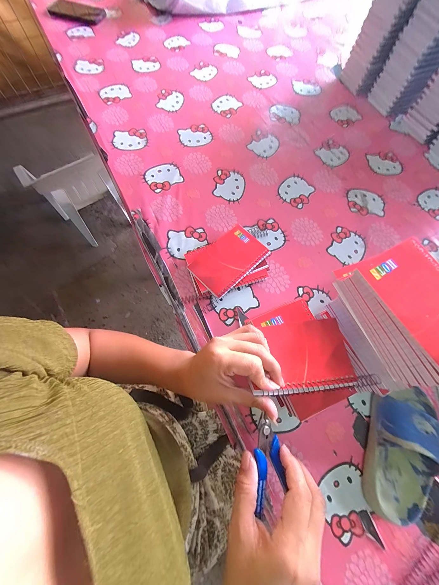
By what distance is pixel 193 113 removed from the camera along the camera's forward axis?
578 millimetres

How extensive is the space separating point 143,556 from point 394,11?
989 millimetres

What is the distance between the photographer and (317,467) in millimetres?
320

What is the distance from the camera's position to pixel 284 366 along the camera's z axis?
26.8cm

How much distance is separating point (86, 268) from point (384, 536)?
1687mm

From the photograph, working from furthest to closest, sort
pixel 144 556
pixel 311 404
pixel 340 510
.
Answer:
pixel 340 510
pixel 311 404
pixel 144 556

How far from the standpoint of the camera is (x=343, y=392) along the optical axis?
0.894 ft

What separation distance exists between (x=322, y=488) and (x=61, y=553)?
1.020ft

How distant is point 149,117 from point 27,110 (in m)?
1.018

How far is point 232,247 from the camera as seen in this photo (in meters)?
0.413

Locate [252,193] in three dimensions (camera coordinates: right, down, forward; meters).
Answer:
(0.072, -0.215, 0.493)

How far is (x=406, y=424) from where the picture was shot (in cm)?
30.2

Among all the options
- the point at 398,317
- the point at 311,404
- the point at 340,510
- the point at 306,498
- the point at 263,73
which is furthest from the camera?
the point at 263,73

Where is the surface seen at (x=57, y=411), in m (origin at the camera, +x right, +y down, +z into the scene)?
(-0.123, 0.091, 0.174)

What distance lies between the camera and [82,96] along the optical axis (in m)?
0.597

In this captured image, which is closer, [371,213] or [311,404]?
[311,404]

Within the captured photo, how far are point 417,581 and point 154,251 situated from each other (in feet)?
1.916

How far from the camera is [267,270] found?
1.390 feet

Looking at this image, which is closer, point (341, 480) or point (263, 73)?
point (341, 480)

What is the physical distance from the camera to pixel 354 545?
292 mm

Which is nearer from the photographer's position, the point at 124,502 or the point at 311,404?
the point at 124,502

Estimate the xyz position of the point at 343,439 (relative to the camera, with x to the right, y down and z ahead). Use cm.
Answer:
(18.1, 21.5, 33.3)

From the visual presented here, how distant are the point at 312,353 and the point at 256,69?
80.9 centimetres
